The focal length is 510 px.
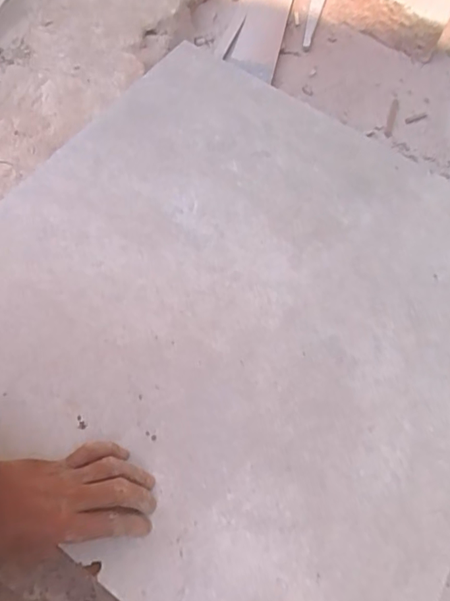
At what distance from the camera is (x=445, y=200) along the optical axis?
66.1cm

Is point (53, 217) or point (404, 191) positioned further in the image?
point (404, 191)

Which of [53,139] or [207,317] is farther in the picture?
[53,139]

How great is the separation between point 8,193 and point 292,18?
0.59 meters

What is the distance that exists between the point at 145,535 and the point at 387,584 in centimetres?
21.6

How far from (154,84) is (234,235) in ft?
0.82

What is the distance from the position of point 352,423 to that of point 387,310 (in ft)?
0.45

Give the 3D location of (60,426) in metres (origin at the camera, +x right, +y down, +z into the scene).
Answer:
(-0.159, 0.122, 0.502)

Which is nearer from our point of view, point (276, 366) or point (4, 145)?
point (276, 366)

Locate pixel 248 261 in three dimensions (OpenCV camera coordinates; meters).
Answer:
(0.027, -0.045, 0.596)

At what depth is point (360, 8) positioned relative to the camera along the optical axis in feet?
2.85

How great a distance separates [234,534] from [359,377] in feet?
0.65

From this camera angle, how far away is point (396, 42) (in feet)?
2.86

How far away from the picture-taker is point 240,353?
547mm

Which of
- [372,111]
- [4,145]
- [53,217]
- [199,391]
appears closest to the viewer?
[199,391]

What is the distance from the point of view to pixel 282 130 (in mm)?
679

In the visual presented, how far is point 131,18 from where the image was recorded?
73.2cm

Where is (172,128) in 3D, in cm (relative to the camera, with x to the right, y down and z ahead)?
(-6.9, -22.5, 65.6)

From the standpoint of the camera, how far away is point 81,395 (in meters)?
0.52

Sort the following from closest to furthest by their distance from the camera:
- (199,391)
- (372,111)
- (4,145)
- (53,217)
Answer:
(199,391)
(53,217)
(4,145)
(372,111)

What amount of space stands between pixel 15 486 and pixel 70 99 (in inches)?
20.07

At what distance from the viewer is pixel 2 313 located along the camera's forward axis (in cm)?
54.1

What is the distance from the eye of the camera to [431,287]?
603mm
